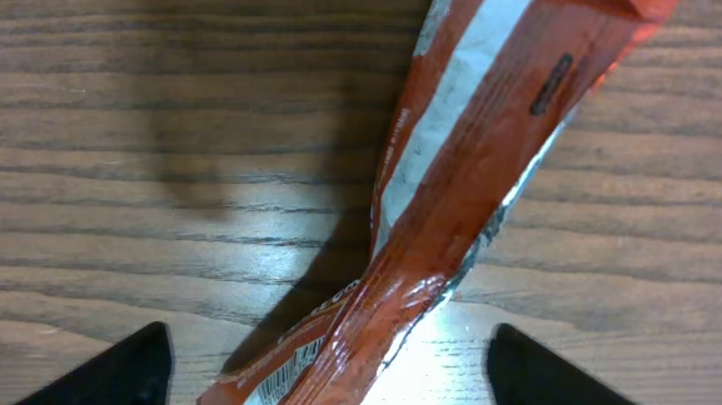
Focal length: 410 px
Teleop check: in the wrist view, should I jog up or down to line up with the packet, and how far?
0.066 meters up
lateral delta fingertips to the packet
0.043 meters to the right
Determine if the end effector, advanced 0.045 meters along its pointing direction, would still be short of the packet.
No
